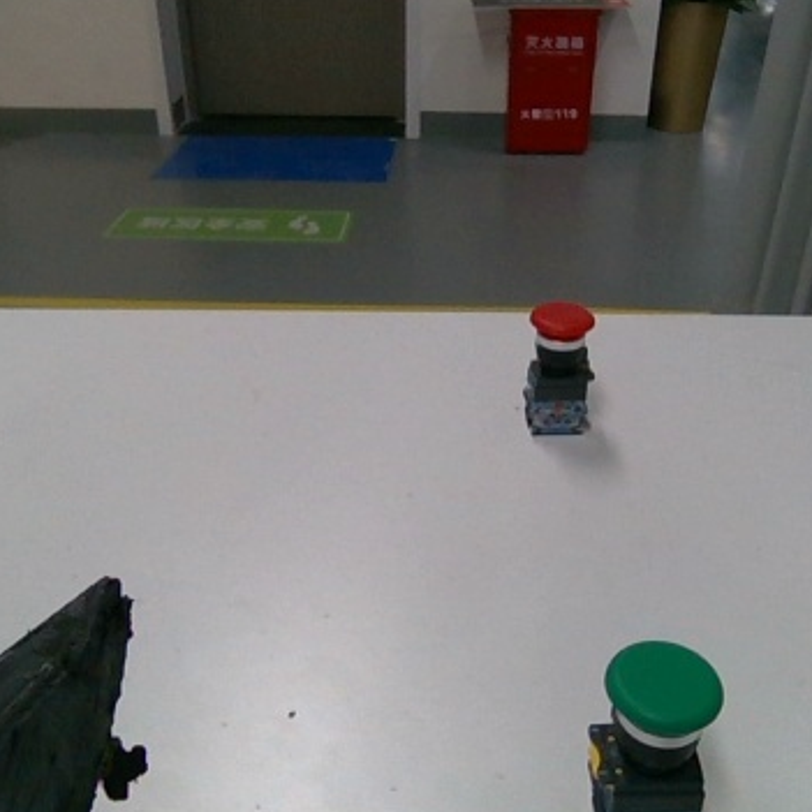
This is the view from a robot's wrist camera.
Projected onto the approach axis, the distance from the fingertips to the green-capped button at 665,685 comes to 5.2 in.
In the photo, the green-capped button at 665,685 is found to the right of the gripper.
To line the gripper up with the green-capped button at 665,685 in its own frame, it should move 2.7 in to the right and 6.1 in down.
